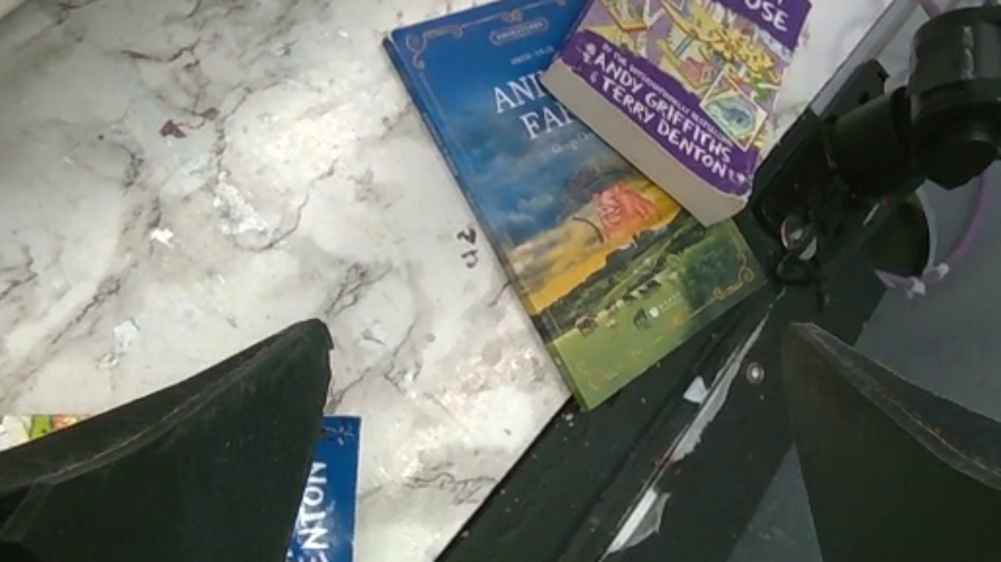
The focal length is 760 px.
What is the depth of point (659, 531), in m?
0.385
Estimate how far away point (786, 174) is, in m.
0.497
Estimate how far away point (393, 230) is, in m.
0.356
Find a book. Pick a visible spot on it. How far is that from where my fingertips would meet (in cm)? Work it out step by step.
Where the fingertips would meet: at (555, 341), depth ≈ 14.9 cm
Book: at (615, 273), depth ≈ 40.4 cm
Forward = object depth − fingertip depth = 40.4 − 14.9 = 25.5 cm
Right of the fingertips ≈ 2.0 cm
Down from the fingertips ≈ -0.4 cm
Straight-line distance = √(forward² + right² + down²) = √(25.5² + 2.0² + (-0.4)²) = 25.6 cm
